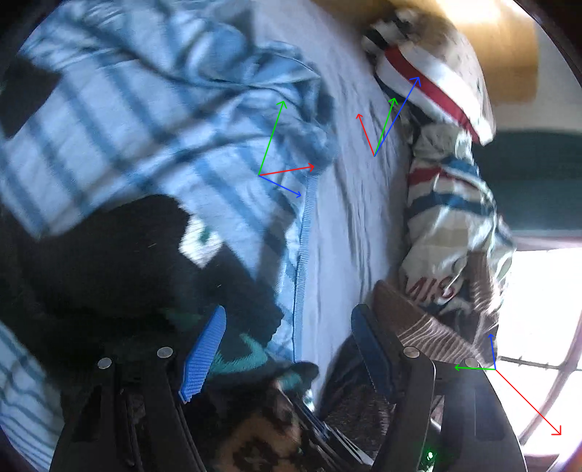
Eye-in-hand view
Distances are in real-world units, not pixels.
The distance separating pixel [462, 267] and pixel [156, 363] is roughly 18.4 inches.
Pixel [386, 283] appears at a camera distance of 13.0 inches.
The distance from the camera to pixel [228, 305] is 6.6 inches.
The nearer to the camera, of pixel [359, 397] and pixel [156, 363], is pixel [156, 363].
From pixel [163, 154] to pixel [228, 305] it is 5.0 inches.
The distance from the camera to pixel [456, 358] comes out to 11.5 inches.
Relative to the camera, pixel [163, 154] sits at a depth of 5.3 inches.
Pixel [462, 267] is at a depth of 13.1 inches.
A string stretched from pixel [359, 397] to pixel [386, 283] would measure 7.5 inches.
